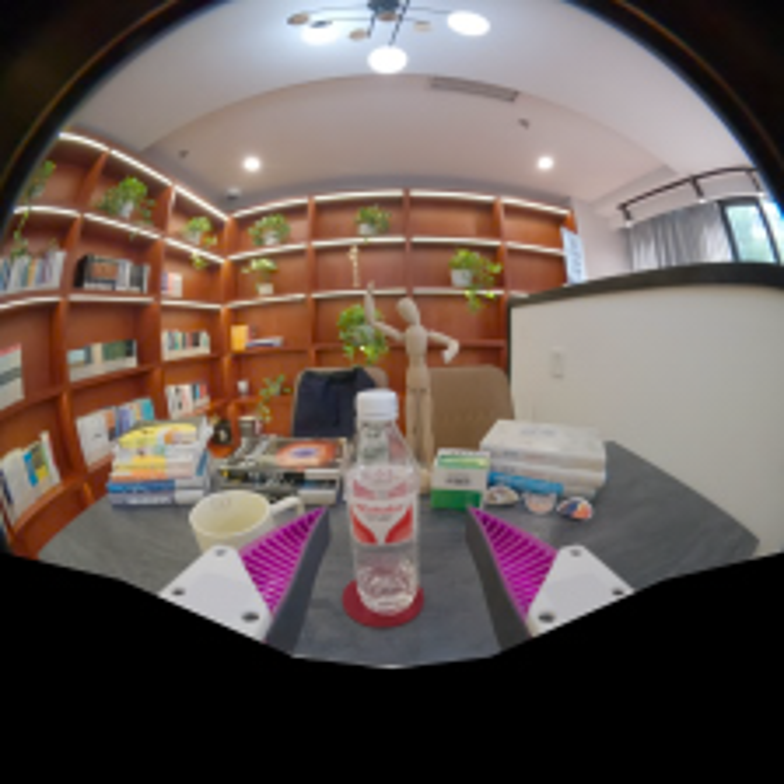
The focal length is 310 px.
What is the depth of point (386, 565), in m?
0.231
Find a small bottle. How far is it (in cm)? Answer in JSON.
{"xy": [383, 477], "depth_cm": 22.0}
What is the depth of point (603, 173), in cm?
148.4
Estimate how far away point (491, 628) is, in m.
0.216
